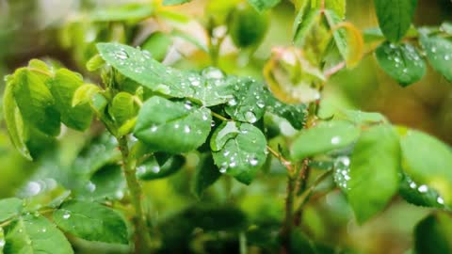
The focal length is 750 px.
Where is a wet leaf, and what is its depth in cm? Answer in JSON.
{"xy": [172, 125], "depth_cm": 27.4}
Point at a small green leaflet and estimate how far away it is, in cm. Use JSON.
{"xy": [168, 75], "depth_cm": 29.8}
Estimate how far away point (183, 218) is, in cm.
40.7
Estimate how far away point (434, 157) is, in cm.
26.2
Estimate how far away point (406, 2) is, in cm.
29.7
